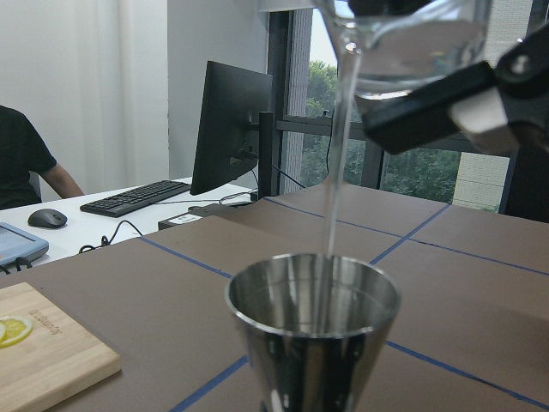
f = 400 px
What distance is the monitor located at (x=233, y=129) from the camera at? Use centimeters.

around 109.4 cm

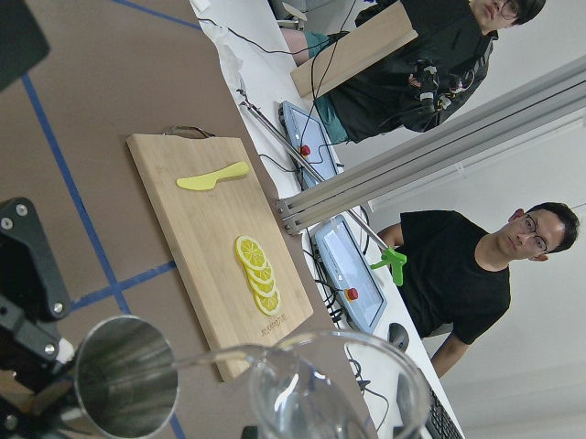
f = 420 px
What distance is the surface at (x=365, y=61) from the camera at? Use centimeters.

around 131.2 cm

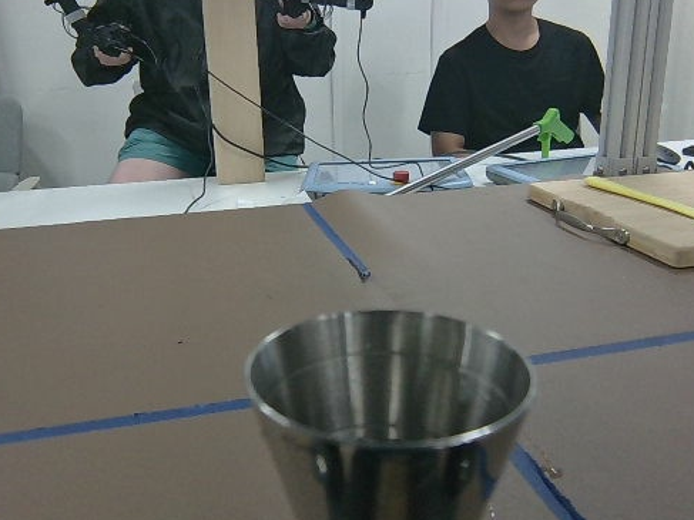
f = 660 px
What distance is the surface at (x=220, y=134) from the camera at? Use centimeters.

around 128.6 cm

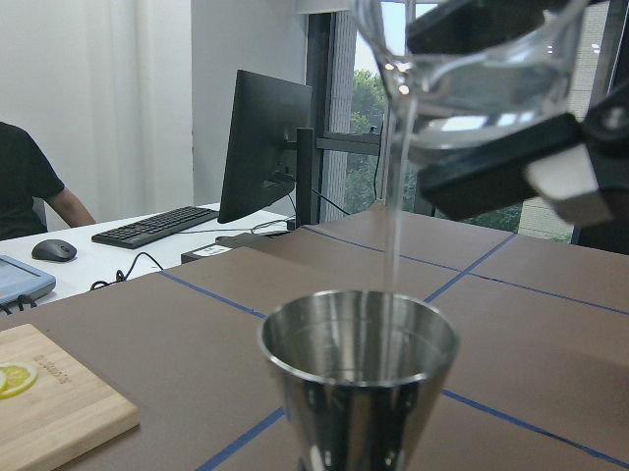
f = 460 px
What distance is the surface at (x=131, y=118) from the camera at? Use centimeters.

around 246.7 cm

